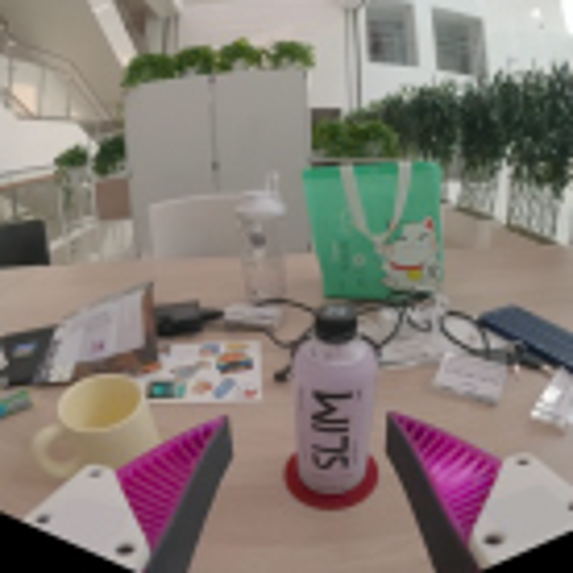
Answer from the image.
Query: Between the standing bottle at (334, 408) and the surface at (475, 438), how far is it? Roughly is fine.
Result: roughly 0.2 metres
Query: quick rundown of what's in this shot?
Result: A gripper with pink-lined fingers faces a cluttered table with a bottle on a red coaster, a mug, a green bag, a clear bottle, cables and papers, with plants and white partitions behind.
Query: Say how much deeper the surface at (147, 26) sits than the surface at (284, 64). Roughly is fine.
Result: roughly 3.2 metres
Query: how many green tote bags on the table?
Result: There is one green tote bag.
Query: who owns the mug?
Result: Can't tell from the photo.
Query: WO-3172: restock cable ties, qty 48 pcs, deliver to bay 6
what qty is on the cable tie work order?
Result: The quantity is 48 pcs.
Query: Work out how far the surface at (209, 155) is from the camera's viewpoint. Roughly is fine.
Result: roughly 2.7 metres
